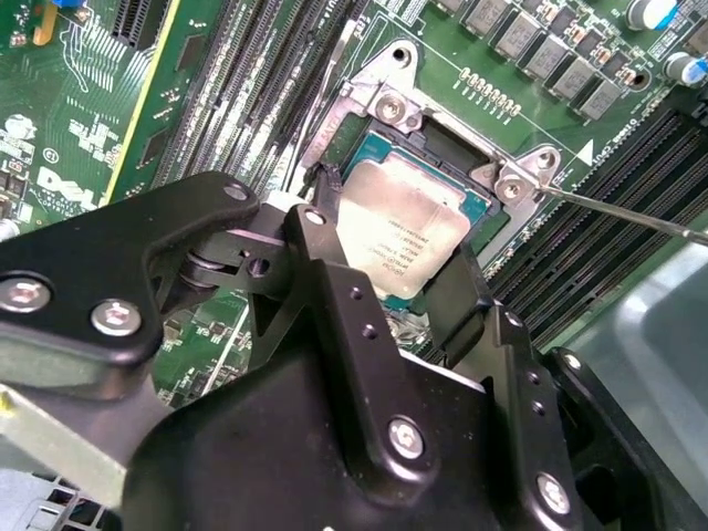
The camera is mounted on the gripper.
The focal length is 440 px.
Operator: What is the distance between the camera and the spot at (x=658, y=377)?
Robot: ~0.142 meters
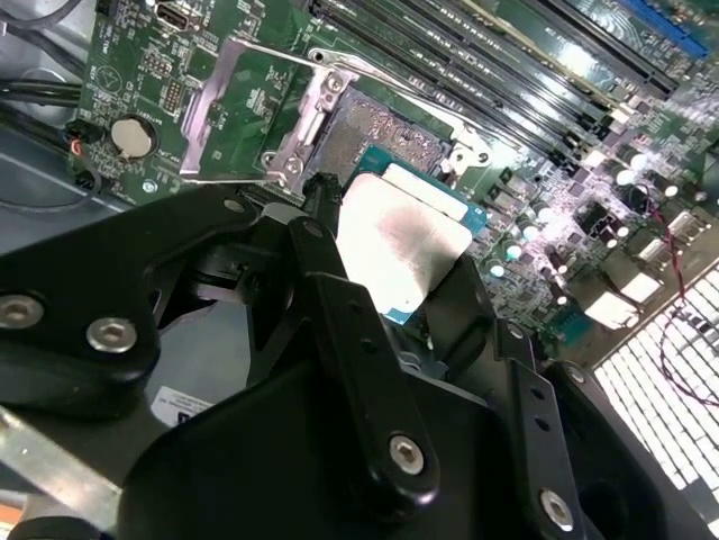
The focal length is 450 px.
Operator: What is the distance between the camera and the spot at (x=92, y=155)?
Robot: ~0.236 meters
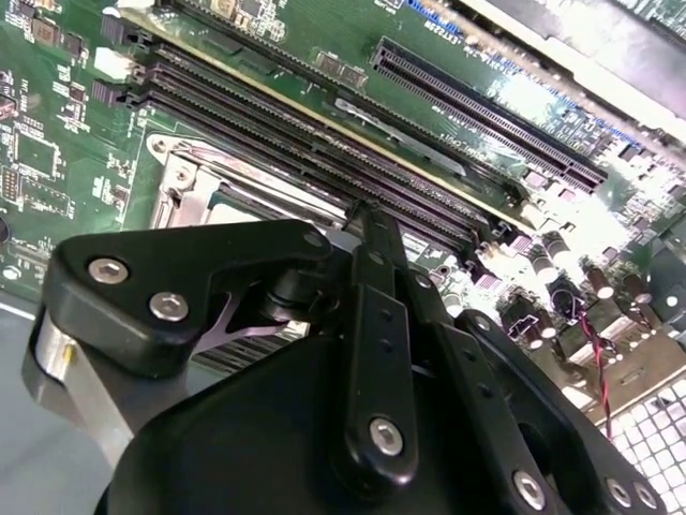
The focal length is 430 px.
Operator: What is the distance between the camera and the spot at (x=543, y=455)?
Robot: ~0.095 meters
